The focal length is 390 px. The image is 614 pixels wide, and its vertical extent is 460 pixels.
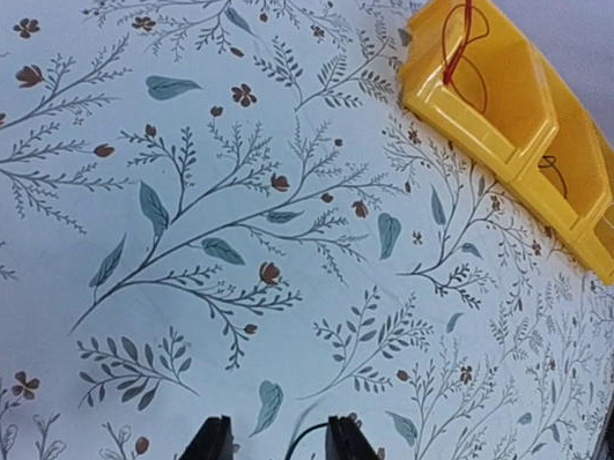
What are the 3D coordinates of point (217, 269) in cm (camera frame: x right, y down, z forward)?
(-4.3, 1.9, 18.5)

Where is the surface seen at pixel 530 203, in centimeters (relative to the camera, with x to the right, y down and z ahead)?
(21.0, -2.4, 33.0)

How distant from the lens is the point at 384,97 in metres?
0.30

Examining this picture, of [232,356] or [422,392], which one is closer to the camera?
[232,356]

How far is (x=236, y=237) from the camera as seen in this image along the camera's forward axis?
19.6cm

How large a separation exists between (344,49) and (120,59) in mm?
177

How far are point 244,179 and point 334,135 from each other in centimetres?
7.7

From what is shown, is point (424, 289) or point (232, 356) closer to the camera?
point (232, 356)

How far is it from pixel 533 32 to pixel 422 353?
57.1cm

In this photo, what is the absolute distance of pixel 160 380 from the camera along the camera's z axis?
0.506ft

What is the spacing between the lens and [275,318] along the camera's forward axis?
0.631 ft

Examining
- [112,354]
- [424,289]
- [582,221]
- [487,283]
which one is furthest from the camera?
[582,221]

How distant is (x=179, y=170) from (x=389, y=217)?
0.14 m

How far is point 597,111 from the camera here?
0.49 m

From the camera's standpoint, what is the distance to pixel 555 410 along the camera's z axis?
0.30 m

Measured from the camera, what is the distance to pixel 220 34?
23.7 cm

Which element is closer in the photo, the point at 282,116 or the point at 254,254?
the point at 254,254

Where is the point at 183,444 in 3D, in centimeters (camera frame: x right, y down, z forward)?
(-5.3, 9.4, 14.9)

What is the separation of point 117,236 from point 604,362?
0.54 metres

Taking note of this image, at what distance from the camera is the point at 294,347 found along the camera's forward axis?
0.19 metres

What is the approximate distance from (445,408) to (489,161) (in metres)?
0.19

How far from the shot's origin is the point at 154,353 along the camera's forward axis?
15.7 centimetres

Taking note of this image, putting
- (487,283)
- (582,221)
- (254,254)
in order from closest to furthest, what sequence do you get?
(254,254) → (487,283) → (582,221)
